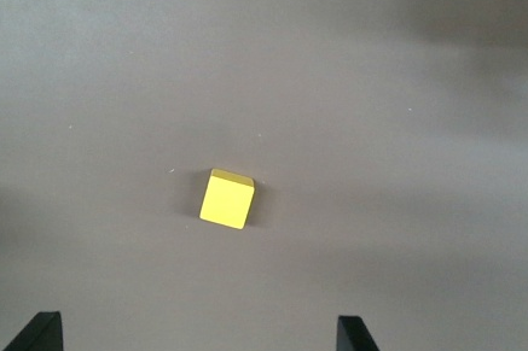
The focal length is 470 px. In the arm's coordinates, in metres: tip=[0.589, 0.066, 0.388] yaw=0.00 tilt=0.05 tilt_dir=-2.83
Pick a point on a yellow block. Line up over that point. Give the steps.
Yellow block: pixel (230, 191)
Spot straight below the gripper: (239, 164)
Offset right in the image ≈ -0.008 m
Offset up in the image ≈ -0.023 m
Image right, in the arm's axes = (cos(yaw), sin(yaw)) = (cos(0.00), sin(0.00)) = (1.000, 0.000)
Image up, in the arm's axes = (-sin(yaw), cos(yaw)) = (0.000, 1.000)
Move = offset right × image right + offset up × image up = -0.008 × (1.000, 0.000) + (-0.023) × (0.000, 1.000) = (-0.008, -0.023) m
Goal = tip + move = (0.589, 0.066) + (-0.008, -0.023) = (0.581, 0.043) m
Distance to move = √((-0.008)² + (-0.023)²) = 0.024 m
Lined up to begin with (within 0.02 m)? 0.024 ≥ 0.02, so no
